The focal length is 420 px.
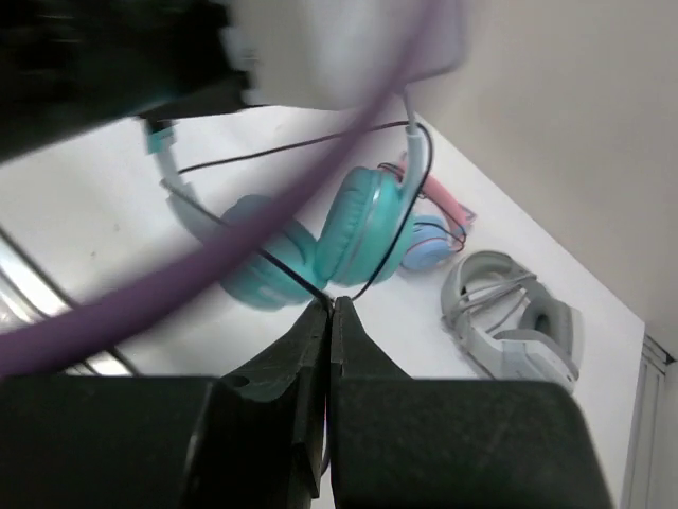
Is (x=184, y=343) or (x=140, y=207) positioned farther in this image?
(x=140, y=207)

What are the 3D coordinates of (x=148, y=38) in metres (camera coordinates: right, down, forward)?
(-0.063, -0.067, 0.130)

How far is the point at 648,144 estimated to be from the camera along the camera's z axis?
0.649 metres

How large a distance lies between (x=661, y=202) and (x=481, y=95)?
13.77 inches

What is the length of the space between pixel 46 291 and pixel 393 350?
385mm

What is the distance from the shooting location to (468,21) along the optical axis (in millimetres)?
699

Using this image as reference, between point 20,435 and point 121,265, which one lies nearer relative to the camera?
point 20,435

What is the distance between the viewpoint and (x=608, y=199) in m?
0.727

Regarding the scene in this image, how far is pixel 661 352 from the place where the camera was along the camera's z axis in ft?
2.678

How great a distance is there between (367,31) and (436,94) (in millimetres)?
761

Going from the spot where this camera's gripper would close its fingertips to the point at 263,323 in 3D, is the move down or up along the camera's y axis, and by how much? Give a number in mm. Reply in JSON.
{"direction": "down", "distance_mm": 64}

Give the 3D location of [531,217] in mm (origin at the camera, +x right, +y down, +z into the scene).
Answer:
(364, -67, 825)

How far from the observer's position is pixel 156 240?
473 millimetres

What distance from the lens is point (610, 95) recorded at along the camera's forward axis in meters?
0.643

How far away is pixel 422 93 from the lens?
81.9 cm

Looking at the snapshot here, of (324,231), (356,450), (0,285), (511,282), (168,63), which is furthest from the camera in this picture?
(511,282)

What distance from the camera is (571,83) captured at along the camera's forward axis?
0.663 metres

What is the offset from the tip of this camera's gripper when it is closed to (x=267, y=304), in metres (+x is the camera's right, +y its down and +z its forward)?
(-0.053, 0.020, 0.157)

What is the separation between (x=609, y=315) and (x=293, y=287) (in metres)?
0.719

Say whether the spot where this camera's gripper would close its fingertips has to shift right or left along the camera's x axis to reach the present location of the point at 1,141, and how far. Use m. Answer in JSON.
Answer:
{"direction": "left", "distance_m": 0.091}

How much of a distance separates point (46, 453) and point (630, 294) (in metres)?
0.955

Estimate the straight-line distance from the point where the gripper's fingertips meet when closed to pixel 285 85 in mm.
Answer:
75

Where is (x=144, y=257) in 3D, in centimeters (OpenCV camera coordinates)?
(-22.5, 0.6, 45.8)

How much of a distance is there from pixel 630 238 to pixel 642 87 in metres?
0.262

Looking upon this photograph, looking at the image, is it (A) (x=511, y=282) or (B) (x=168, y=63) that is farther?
(A) (x=511, y=282)

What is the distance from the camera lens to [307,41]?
106mm

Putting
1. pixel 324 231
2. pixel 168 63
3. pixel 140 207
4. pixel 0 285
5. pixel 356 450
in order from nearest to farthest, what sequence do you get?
pixel 356 450 < pixel 168 63 < pixel 324 231 < pixel 0 285 < pixel 140 207
